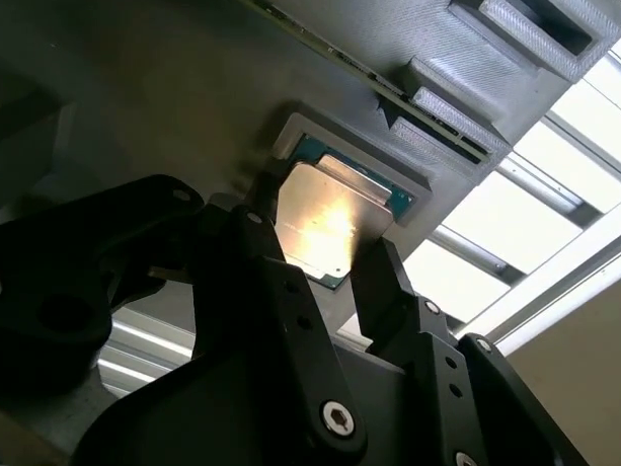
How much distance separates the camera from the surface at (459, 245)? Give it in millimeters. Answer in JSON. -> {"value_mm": 178}
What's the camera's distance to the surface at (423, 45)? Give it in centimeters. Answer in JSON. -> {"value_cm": 12.4}
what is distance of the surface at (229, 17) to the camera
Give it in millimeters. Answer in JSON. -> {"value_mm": 122}
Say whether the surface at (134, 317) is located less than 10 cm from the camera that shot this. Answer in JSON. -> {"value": false}
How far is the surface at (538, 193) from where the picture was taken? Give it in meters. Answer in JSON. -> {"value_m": 0.161}
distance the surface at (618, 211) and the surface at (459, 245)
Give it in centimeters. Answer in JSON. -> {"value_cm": 6.4}
